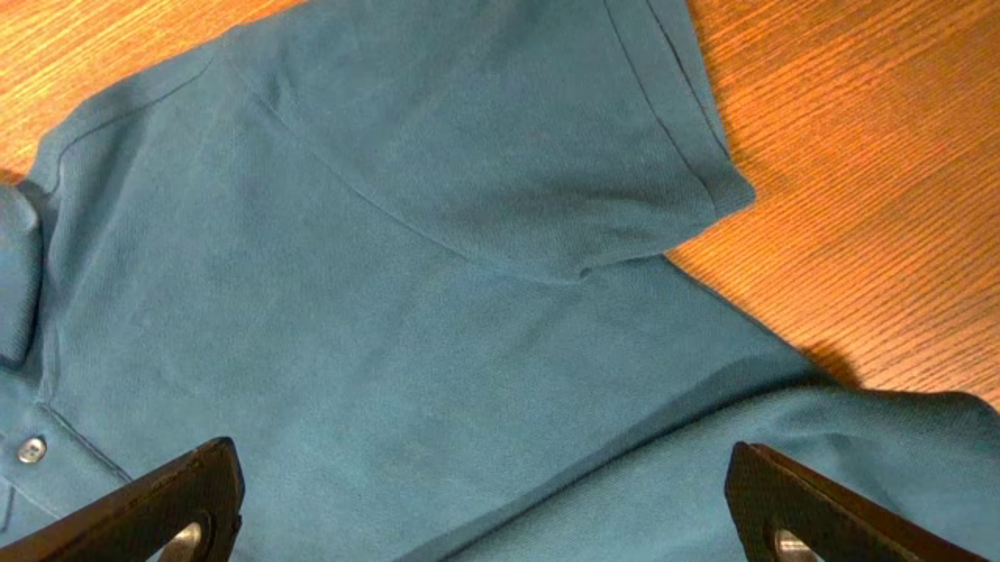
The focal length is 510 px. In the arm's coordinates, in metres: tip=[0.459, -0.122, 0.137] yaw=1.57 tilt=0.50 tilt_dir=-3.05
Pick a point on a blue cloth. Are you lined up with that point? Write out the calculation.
Blue cloth: at (341, 273)
Where the gripper would land: (513, 374)
Error right in the picture: about -0.084 m
Error up in the picture: about 0.048 m
Picture right, in the arm's axes = (cos(yaw), sin(yaw)) = (cos(1.57), sin(1.57)) = (0.001, 1.000)
Picture up, in the arm's axes = (-sin(yaw), cos(yaw)) = (-1.000, 0.001)
Move = error right * picture right + error up * picture up = -0.084 * (0.001, 1.000) + 0.048 * (-1.000, 0.001) = (-0.048, -0.084) m
New position = tip + move = (0.459, -0.122) + (-0.048, -0.084) = (0.411, -0.206) m
Distance to move = sqrt((-0.048)^2 + (-0.084)^2) = 0.097 m
Lined up (within 0.02 m)? 0.097 >= 0.02, so no
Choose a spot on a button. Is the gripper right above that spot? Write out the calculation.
Button: at (33, 447)
Where the gripper would land: (513, 374)
Error right in the picture: about -0.245 m
Error up in the picture: about -0.040 m
Picture right, in the arm's axes = (cos(yaw), sin(yaw)) = (cos(1.57), sin(1.57)) = (0.001, 1.000)
Picture up, in the arm's axes = (-sin(yaw), cos(yaw)) = (-1.000, 0.001)
Move = error right * picture right + error up * picture up = -0.245 * (0.001, 1.000) + (-0.040) * (-1.000, 0.001) = (0.040, -0.245) m
New position = tip + move = (0.459, -0.122) + (0.040, -0.245) = (0.499, -0.367) m
Distance to move = sqrt(0.040^2 + (-0.245)^2) = 0.248 m
Lined up (within 0.02 m)? 0.248 >= 0.02, so no
